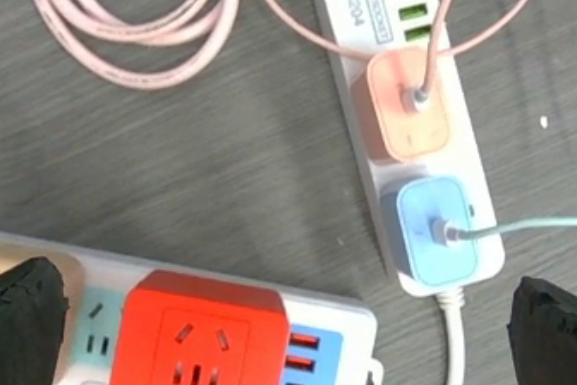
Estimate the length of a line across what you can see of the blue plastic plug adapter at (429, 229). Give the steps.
Actual size ≈ 4.3 cm
Edges: (421, 177), (440, 289)
Size in pixels = √((440 - 421)² + (289 - 177)²) = 114 px
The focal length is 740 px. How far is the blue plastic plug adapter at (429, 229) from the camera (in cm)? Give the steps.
Distance from the camera = focal length × actual size / size in pixels = 740 × 4.3 / 114 = 27.9 cm
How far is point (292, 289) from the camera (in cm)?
34.2
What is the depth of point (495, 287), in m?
0.360
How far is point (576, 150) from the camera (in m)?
0.361
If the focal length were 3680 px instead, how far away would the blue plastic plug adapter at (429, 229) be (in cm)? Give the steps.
Distance from the camera = focal length × actual size / size in pixels = 3680 × 4.3 / 114 = 138.8 cm
